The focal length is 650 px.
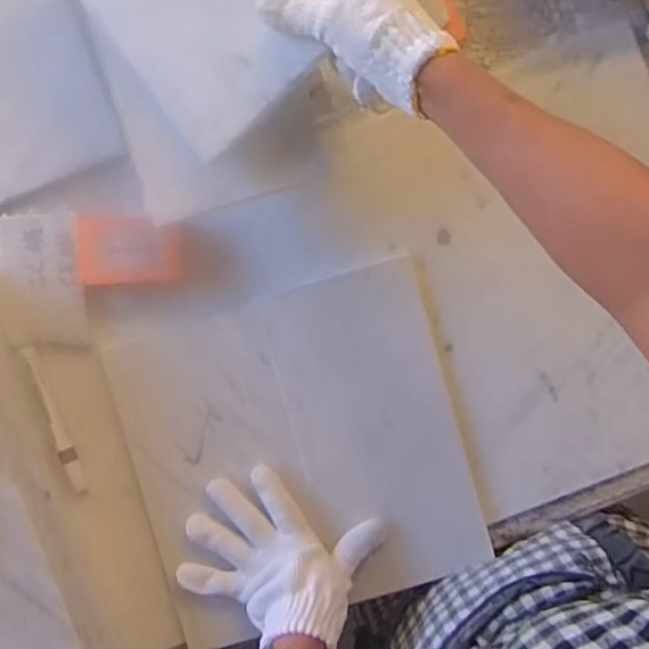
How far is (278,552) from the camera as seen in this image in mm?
594

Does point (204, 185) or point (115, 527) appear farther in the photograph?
point (115, 527)

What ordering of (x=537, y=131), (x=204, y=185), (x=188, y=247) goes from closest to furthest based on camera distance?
(x=537, y=131) < (x=204, y=185) < (x=188, y=247)

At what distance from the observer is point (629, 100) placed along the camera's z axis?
62.6cm

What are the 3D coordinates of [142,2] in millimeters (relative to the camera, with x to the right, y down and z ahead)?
(-138, -245, 494)

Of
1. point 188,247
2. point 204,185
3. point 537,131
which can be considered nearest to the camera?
point 537,131

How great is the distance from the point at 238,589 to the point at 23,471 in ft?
0.714

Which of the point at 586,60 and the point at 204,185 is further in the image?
the point at 586,60

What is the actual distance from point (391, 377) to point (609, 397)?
21.7 centimetres

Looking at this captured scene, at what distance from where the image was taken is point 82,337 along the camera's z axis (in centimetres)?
60.8

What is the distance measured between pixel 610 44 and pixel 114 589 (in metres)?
0.704

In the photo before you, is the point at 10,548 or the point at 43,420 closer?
the point at 10,548

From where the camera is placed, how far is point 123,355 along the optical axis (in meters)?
0.600

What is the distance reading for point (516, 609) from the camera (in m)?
0.515

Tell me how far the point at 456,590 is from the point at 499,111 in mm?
409

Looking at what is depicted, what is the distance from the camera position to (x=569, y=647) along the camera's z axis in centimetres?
30.5

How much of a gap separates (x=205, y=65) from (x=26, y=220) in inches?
9.40

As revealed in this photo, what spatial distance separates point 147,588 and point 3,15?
0.538m

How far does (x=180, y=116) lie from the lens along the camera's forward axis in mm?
499

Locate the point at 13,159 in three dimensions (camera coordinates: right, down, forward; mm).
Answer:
(-293, -155, 609)

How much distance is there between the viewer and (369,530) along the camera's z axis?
60.5cm

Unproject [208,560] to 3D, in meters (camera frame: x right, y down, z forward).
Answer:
(-0.107, 0.218, 0.598)

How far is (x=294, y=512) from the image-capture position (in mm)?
602
